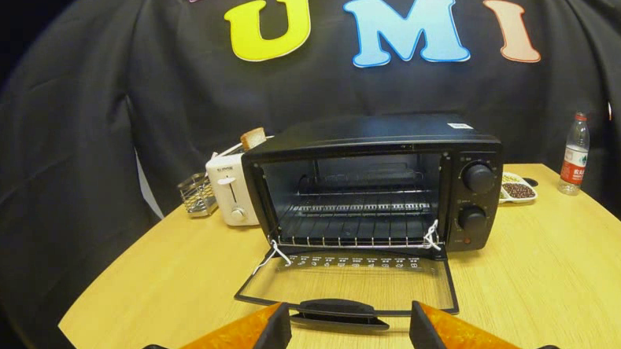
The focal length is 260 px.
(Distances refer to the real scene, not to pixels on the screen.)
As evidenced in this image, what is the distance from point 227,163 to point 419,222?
14.21 inches

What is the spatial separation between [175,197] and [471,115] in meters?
1.102

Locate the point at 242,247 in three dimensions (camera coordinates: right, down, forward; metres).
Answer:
(-0.129, 0.150, 0.448)

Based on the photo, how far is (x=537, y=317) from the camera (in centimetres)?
15.8

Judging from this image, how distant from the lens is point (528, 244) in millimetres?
278

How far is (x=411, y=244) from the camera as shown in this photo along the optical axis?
31.2cm

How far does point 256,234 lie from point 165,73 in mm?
817

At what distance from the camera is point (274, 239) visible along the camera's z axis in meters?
0.377

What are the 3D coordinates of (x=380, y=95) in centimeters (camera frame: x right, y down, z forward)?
(19.1, -26.9, 69.9)

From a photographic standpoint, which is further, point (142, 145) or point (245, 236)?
point (142, 145)

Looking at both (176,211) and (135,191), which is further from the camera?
(135,191)

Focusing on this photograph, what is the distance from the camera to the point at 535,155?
24.05 inches

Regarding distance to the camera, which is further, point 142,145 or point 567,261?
point 142,145

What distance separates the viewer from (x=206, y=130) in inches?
33.75

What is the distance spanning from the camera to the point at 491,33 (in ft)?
1.747

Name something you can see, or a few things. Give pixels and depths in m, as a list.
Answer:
- worktop (555, 277): 0.199 m
- toaster oven (382, 178): 0.509 m

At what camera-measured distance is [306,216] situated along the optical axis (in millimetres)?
429

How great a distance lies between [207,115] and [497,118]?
3.088 ft
